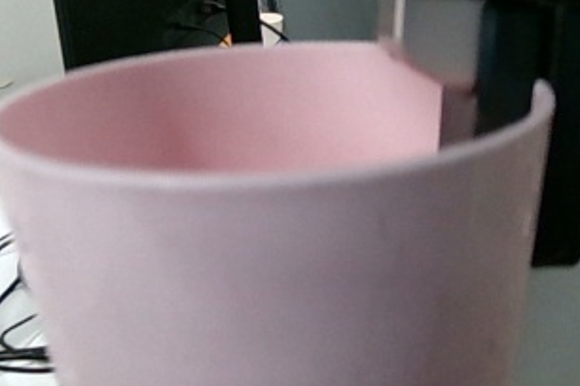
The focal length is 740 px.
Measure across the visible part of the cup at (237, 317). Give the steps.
Real span: about 6.0 cm
Edge pixels: (44, 317), (518, 317)
Apparent span = 518 - 44 = 474 px
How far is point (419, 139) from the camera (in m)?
0.126
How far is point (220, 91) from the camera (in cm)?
13.2
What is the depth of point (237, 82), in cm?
13.3
